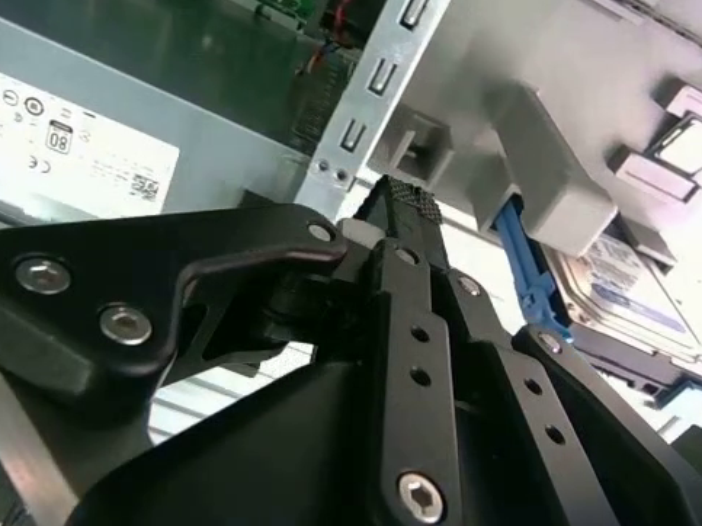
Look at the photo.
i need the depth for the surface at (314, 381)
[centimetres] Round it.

9 cm

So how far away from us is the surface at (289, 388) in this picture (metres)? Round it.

0.08 m

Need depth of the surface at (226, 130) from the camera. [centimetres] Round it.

21 cm

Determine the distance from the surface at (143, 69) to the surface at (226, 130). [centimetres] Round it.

4 cm

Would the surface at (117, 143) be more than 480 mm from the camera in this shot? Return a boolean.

false

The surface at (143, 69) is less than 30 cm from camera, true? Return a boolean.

true

